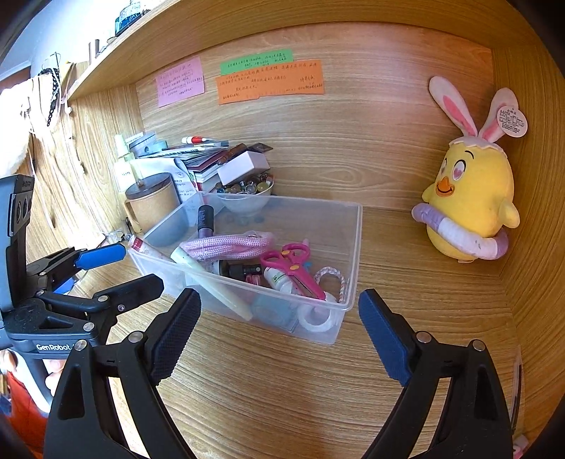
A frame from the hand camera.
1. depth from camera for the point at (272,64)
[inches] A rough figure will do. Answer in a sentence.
The point at (272,64) sits about 12 inches away.
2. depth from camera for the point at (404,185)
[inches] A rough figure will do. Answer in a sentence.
The point at (404,185) sits about 14 inches away.
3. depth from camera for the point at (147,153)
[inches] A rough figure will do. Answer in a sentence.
The point at (147,153) sits about 17 inches away.
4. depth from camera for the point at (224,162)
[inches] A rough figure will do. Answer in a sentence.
The point at (224,162) sits about 14 inches away.
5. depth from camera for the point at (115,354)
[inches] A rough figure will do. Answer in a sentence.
The point at (115,354) sits about 2 inches away.
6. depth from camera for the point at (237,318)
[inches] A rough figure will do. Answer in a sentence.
The point at (237,318) sits about 9 inches away.
